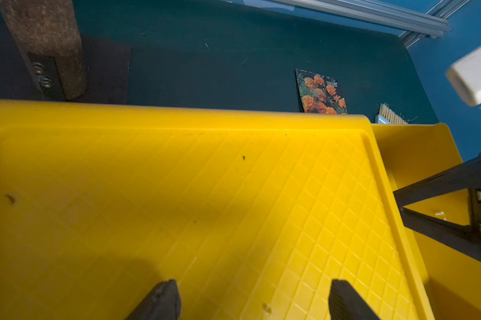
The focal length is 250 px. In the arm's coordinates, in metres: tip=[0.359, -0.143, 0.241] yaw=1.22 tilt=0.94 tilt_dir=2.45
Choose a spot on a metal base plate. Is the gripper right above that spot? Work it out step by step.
Metal base plate: pixel (6, 82)
Where the gripper would land: (235, 273)
Error right in the image ≈ -0.198 m
Error up in the image ≈ 0.168 m
Image right, in the arm's axes = (cos(yaw), sin(yaw)) = (cos(1.22), sin(1.22)) = (0.344, 0.939)
Image up, in the arm's axes = (-sin(yaw), cos(yaw)) = (-0.939, 0.344)
Move = error right × image right + error up × image up = -0.198 × (0.344, 0.939) + 0.168 × (-0.939, 0.344) = (-0.226, -0.128) m
Target = tip + move = (0.359, -0.143) + (-0.226, -0.128) = (0.133, -0.271) m
Length of the move = √((-0.226)² + (-0.128)²) = 0.260 m
Lined up (within 0.02 m)? 0.260 ≥ 0.02, so no
